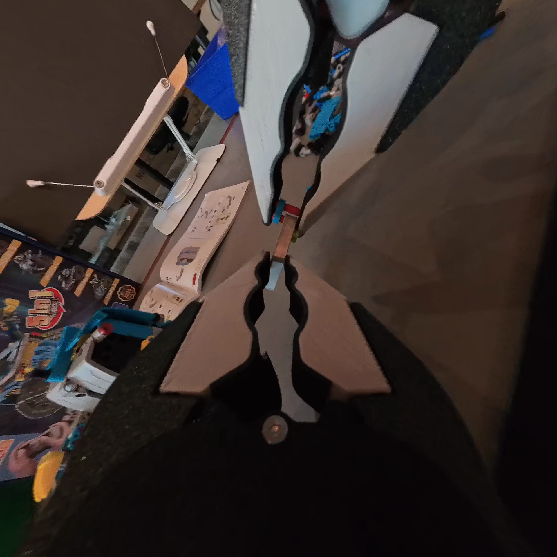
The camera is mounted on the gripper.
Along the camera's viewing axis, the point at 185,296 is 315 mm out.
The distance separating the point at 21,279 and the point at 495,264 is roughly 519 mm.
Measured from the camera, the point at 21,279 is 327 mm away.
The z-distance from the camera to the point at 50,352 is 356 mm.
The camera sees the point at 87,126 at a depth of 354 mm.
